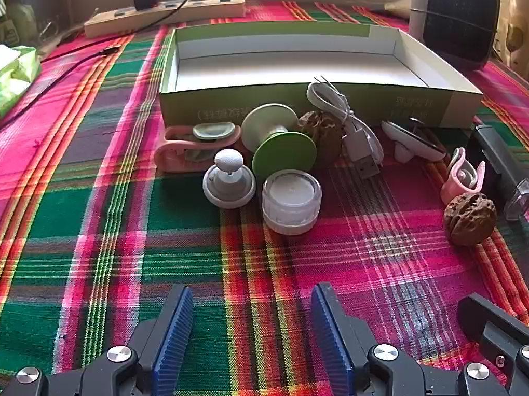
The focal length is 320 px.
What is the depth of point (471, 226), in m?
0.126
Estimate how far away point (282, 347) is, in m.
0.113
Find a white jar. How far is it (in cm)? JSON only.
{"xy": [293, 198], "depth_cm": 14.1}
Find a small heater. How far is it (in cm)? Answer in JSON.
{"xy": [456, 12], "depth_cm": 26.0}
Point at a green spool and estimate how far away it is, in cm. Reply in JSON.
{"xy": [282, 152], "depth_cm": 15.2}
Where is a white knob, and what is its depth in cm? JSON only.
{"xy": [229, 180], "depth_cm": 14.7}
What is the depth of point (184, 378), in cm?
10.5
